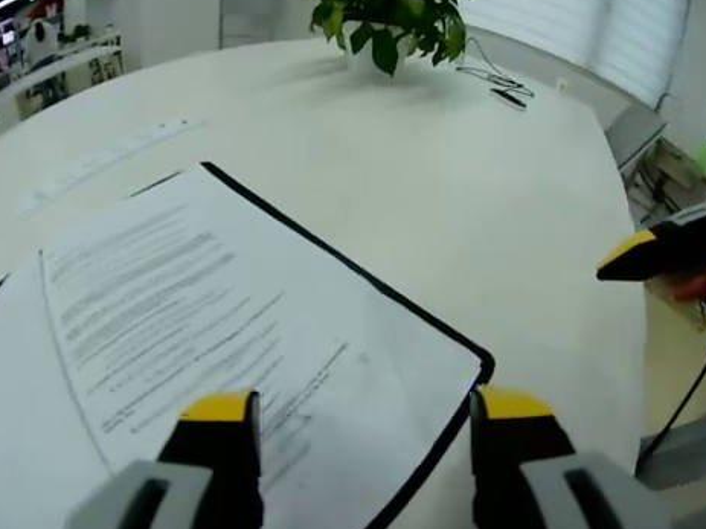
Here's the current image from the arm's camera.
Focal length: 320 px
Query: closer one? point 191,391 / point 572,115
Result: Point 191,391 is nearer.
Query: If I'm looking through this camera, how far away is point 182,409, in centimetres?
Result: Depth: 13.1 cm.
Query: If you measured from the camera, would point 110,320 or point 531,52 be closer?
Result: Point 110,320 is nearer the lens.
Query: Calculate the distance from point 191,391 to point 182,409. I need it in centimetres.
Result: ~1.1 cm
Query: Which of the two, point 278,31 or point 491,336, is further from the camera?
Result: Point 278,31 is further.
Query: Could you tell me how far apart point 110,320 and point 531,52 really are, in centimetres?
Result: Just about 234.6 cm.
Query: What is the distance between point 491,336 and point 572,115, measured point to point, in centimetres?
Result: I'd say 102.1 cm.
